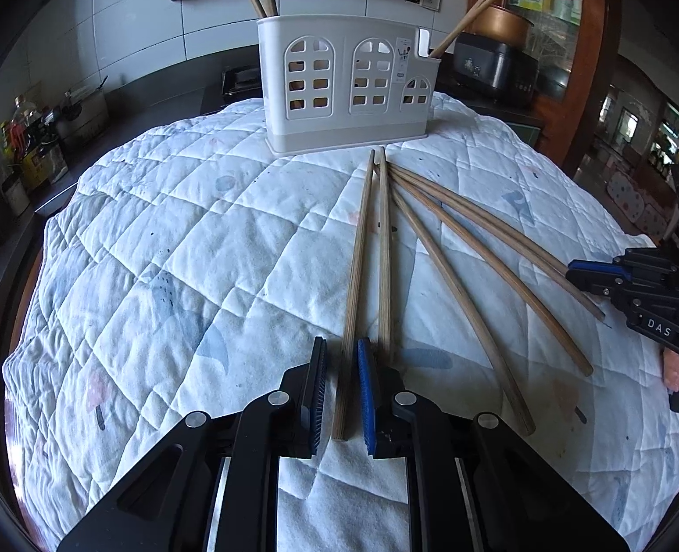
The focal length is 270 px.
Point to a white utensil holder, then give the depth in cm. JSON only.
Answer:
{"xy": [348, 82], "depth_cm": 20.6}

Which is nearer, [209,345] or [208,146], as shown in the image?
[209,345]

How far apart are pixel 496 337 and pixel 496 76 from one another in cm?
93.8

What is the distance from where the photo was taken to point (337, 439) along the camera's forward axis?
9.9 centimetres

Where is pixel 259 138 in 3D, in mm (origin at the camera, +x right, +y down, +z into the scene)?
(-93, -157, 273)

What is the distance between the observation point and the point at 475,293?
0.487 feet

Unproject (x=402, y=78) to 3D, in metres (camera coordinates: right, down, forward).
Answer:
(0.064, -0.203, 0.219)

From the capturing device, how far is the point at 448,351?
0.413ft

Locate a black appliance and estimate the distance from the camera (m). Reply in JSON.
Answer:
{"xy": [493, 69], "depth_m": 0.585}

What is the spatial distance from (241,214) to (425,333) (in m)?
0.15

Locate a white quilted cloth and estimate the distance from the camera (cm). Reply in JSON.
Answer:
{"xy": [186, 257], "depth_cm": 16.0}

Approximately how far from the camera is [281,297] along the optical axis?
144mm

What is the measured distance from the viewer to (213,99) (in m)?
0.50

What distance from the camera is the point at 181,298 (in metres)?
0.14

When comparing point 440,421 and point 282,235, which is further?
point 282,235

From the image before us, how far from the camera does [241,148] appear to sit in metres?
0.26

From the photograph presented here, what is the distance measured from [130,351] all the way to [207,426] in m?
0.10

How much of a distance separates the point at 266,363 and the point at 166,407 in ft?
0.19

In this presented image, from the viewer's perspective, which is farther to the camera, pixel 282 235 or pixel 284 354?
pixel 282 235

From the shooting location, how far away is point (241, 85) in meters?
0.52
